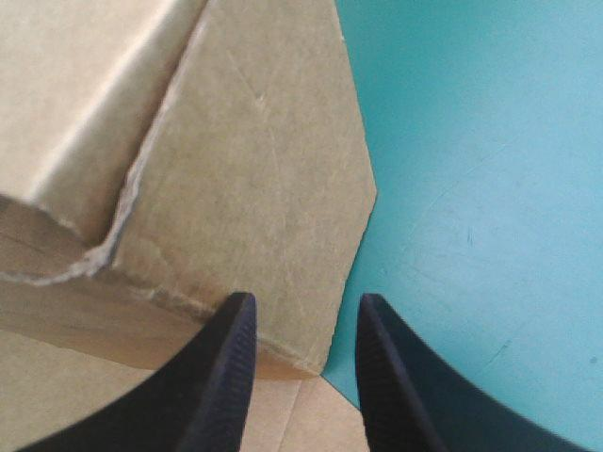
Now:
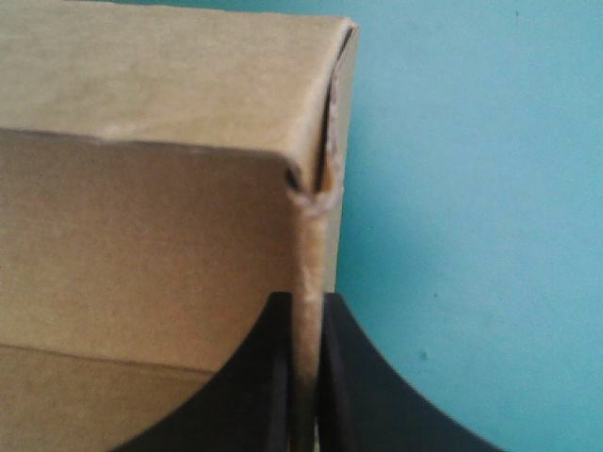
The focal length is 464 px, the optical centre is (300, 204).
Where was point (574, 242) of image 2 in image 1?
out of view
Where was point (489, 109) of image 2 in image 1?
out of view
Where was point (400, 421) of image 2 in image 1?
on the gripper
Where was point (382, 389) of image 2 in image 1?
on the gripper
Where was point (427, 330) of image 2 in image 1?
[596, 327]
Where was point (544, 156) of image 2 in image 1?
out of view
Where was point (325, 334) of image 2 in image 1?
on the gripper
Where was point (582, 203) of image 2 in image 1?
out of view
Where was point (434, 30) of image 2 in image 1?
out of view
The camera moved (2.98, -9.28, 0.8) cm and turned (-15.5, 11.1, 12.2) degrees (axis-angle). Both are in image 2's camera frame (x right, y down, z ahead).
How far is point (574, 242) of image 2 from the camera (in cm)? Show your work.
Match in image 1: out of view, so can't triangulate
Estimated depth ≈ 22.2 cm
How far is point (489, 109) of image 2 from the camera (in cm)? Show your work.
Match in image 1: out of view, so can't triangulate
Estimated depth ≈ 22.4 cm
